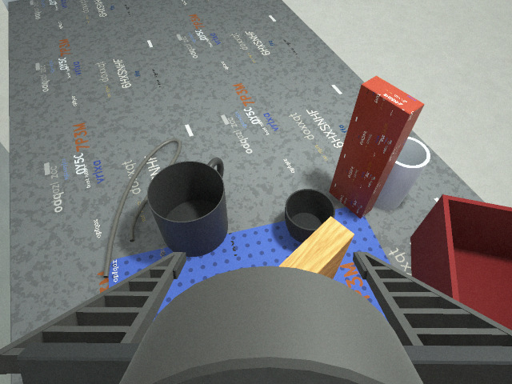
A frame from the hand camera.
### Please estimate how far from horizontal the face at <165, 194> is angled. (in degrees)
90

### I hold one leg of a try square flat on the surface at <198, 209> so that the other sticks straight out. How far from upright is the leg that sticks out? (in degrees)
0

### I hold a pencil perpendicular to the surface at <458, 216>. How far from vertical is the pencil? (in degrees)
90

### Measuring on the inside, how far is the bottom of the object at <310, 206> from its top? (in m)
0.045

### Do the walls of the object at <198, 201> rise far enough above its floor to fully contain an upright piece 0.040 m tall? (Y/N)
Y

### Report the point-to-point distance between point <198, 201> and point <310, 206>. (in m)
0.164

